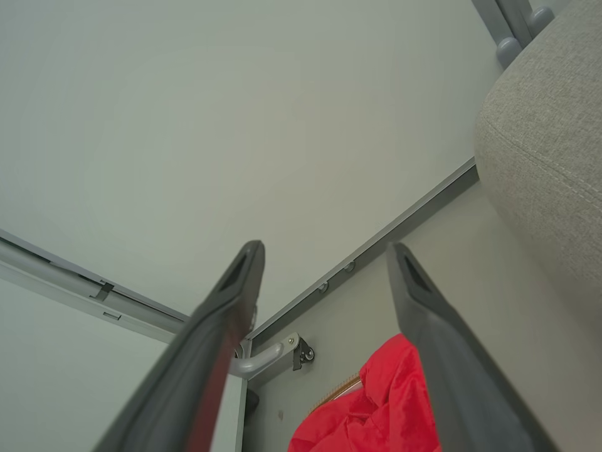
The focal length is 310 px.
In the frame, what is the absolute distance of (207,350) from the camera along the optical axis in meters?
0.07

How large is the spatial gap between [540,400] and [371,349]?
32.3 centimetres

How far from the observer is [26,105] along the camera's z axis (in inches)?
20.83

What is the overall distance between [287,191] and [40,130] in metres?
0.47

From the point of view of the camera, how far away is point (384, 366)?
0.42 metres

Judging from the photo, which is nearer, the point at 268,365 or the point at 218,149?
the point at 218,149

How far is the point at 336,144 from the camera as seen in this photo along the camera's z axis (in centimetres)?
60.6

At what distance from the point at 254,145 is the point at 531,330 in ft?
1.86

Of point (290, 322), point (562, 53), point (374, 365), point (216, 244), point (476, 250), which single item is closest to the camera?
point (562, 53)

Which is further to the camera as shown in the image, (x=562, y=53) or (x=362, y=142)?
(x=362, y=142)

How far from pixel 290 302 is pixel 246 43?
0.64 meters

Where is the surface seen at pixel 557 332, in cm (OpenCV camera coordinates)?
(37.5, 15.6, 42.3)

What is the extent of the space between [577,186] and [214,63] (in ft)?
1.71

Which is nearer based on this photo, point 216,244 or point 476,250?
point 476,250

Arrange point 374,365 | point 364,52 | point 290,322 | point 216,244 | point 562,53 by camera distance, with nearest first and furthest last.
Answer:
point 562,53 < point 374,365 < point 364,52 < point 216,244 < point 290,322

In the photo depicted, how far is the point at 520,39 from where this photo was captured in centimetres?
49.9

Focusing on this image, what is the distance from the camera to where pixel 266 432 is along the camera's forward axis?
0.78 m

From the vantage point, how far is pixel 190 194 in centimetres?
65.4

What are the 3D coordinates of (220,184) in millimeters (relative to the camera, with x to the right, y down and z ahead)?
(-166, -86, 643)

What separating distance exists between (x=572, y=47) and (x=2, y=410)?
0.87 meters

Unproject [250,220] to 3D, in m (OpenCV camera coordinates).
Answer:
(-0.113, -0.013, 0.700)

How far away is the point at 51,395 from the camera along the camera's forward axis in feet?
1.77

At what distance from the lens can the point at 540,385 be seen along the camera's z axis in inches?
16.03
